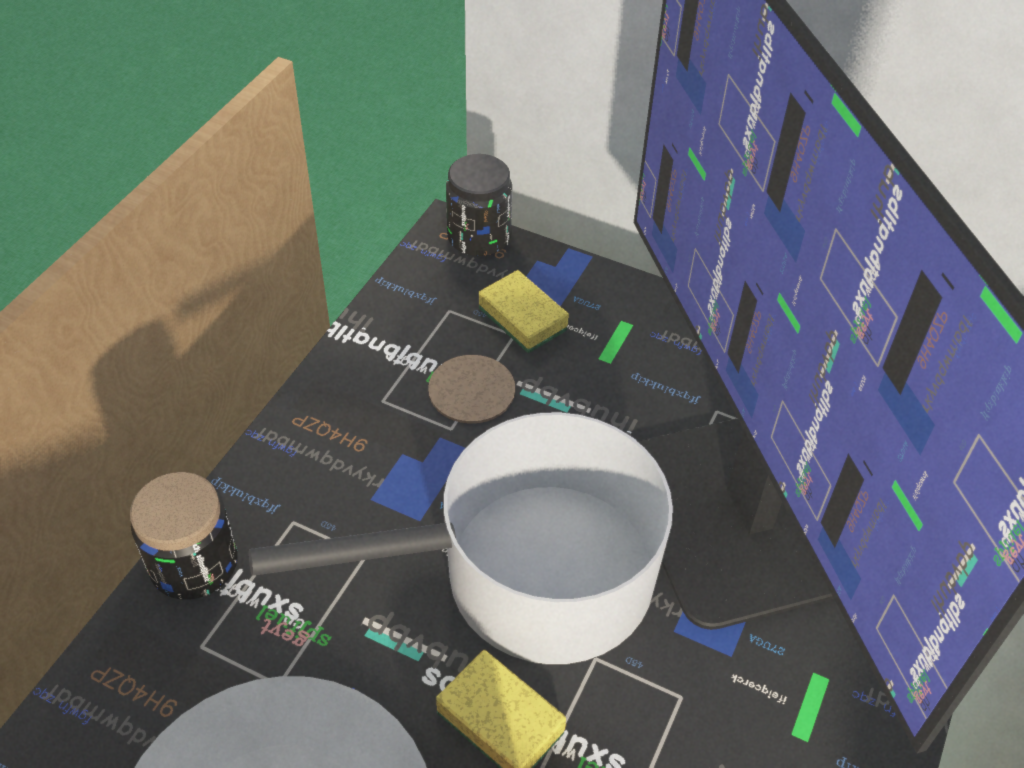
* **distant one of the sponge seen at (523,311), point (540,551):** sponge seen at (523,311)
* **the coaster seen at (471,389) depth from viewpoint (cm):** 125
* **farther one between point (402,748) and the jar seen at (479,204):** jar seen at (479,204)
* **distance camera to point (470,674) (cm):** 100
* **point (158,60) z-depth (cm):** 311
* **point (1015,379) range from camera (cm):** 66
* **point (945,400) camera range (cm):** 73
